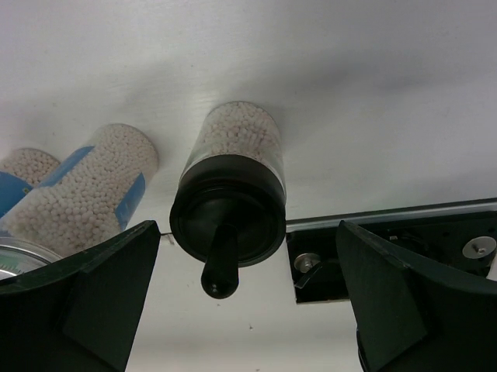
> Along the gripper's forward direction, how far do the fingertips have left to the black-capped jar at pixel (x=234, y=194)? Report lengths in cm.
1.0 cm.
